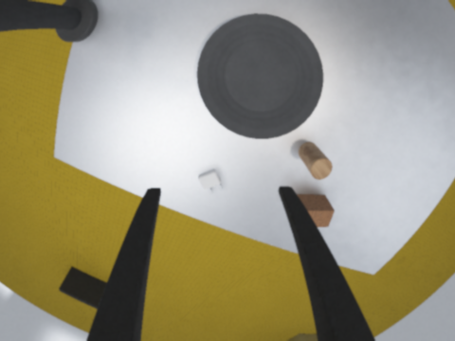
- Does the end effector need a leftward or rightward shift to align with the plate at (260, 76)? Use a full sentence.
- With the gripper as reference, the plate sits to the right.
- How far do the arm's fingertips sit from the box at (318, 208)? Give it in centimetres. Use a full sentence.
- The box sits 36.1 cm from the gripper's fingertips.
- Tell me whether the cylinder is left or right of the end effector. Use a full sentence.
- Compared with the jaws, the cylinder is off to the right.
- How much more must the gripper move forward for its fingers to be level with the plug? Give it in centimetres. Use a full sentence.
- For the fingertips to be even with the plug, the arm must advance 24.7 cm.
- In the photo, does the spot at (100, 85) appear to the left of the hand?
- yes
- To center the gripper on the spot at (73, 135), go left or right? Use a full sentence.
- With respect to the fingers, the spot at (73, 135) is located on the left.
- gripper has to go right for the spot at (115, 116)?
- no
